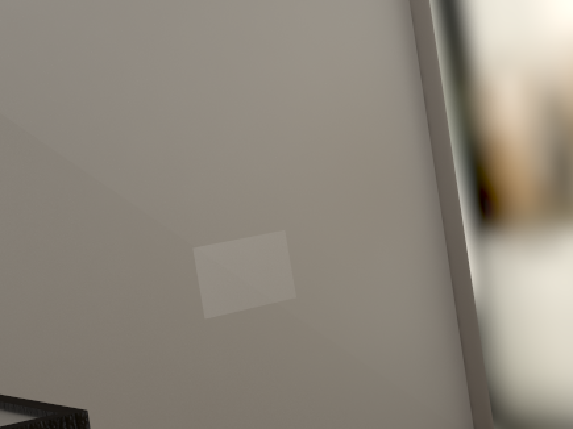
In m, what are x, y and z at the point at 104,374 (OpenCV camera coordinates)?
(-0.71, 0.63, 4.55)

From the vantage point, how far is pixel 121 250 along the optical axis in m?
4.63

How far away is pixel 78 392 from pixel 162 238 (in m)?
0.72

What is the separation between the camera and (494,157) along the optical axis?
17.1ft

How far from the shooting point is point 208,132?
16.1 feet

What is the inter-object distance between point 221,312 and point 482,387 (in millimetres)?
1381

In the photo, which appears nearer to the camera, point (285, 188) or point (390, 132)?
point (285, 188)

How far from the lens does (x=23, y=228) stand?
440cm

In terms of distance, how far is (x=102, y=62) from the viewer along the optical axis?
464 cm

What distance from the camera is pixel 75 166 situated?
4.54 metres

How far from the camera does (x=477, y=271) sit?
5.40 meters

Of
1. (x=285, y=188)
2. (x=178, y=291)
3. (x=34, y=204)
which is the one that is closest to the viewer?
(x=34, y=204)

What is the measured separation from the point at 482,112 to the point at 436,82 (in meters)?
0.34

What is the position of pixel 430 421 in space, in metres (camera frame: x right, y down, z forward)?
(0.65, 0.95, 5.44)

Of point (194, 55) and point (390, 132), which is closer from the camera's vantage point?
point (194, 55)

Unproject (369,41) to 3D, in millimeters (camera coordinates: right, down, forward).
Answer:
(373, -790, 5410)

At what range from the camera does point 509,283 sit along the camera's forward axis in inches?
206

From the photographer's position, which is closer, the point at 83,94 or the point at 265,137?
the point at 83,94

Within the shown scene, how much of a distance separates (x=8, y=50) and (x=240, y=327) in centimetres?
149

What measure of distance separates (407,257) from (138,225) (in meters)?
1.38

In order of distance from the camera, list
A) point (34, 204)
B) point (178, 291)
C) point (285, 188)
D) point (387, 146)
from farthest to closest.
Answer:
point (387, 146) > point (285, 188) > point (178, 291) > point (34, 204)

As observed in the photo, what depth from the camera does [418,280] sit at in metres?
5.46

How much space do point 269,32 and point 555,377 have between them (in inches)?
75.2
